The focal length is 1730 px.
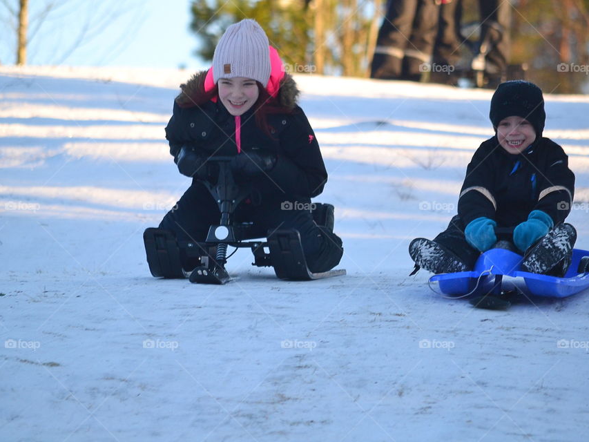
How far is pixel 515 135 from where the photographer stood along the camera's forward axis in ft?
28.4

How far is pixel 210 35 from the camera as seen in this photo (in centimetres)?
5574

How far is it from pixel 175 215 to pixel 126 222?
495 centimetres

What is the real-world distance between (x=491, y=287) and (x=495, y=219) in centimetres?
70

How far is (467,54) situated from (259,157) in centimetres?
3480

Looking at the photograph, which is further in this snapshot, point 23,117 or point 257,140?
point 23,117

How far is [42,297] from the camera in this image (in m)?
8.37

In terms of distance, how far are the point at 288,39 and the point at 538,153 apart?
49.0 m

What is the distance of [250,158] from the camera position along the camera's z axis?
9007mm

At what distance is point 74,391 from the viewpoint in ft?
19.0

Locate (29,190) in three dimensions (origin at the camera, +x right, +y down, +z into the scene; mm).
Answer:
(-2475, -280, 16096)

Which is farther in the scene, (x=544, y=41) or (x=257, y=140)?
(x=544, y=41)

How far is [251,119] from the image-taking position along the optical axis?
957 centimetres

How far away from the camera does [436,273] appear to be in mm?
8410

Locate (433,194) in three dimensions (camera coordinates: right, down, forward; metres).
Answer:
(1.34, -0.25, 16.55)

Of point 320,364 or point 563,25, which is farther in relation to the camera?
point 563,25

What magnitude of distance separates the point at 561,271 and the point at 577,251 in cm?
91

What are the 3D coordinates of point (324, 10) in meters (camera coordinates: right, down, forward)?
(0.95, -6.61, 54.10)

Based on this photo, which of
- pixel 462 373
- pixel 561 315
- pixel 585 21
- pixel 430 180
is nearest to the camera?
pixel 462 373

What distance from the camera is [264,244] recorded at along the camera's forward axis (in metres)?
9.22

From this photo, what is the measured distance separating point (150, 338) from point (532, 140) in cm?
274

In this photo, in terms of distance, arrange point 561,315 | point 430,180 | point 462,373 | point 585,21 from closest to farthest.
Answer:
point 462,373 < point 561,315 < point 430,180 < point 585,21

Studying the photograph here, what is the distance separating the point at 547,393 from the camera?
5.77m
